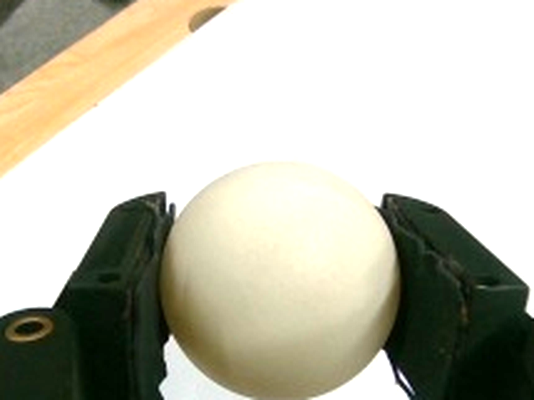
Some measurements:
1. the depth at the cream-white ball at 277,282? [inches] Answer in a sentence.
The cream-white ball at 277,282 lies at roughly 3.2 inches from the camera.
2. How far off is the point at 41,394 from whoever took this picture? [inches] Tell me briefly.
The scene depth at the point at 41,394 is 2.3 inches.
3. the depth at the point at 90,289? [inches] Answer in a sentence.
The distance from the camera to the point at 90,289 is 2.8 inches.
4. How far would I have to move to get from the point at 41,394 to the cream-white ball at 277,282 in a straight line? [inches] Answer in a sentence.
The 3D distance between the point at 41,394 and the cream-white ball at 277,282 comes to 1.4 inches.
